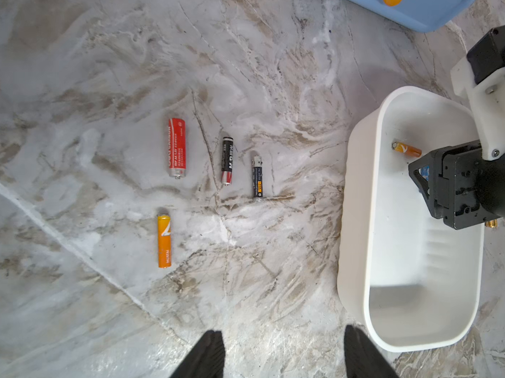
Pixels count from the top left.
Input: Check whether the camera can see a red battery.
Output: yes
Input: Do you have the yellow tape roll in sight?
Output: no
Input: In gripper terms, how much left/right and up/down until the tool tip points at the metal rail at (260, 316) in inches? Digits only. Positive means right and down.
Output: no metal rail in view
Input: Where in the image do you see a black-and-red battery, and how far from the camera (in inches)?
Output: (226, 160), 9.1 in
